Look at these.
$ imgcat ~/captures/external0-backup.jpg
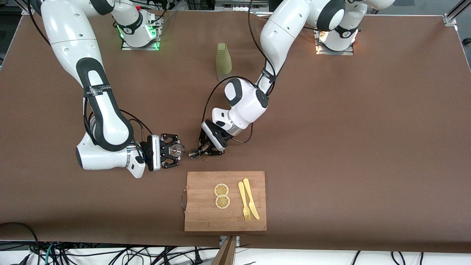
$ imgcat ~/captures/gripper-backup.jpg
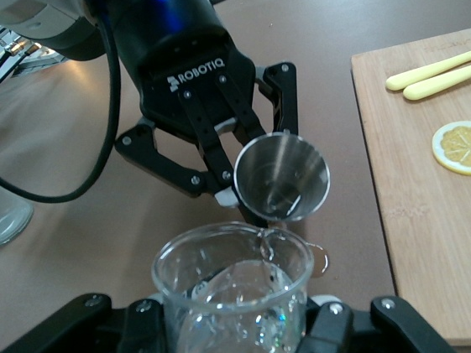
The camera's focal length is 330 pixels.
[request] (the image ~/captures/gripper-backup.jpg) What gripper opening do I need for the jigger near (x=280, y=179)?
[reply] 5.1 centimetres
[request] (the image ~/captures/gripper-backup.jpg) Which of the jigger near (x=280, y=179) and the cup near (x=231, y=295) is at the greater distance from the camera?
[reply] the jigger
